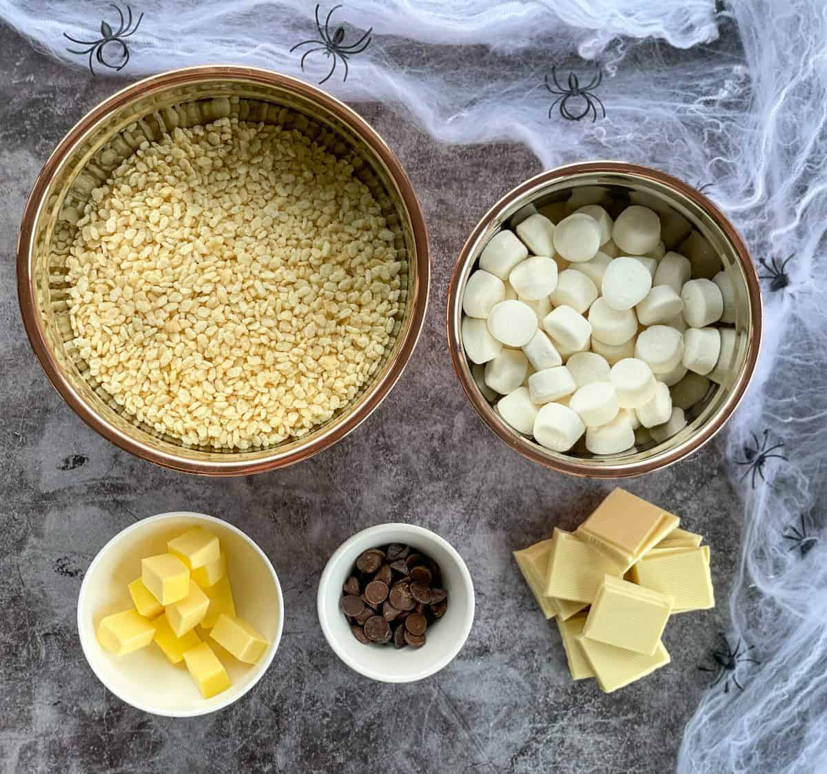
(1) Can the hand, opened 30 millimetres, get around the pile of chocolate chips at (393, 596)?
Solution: no
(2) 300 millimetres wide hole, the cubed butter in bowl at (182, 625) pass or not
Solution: yes
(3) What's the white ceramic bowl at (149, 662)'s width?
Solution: 111 millimetres
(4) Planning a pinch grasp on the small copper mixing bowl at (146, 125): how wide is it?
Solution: 209 millimetres
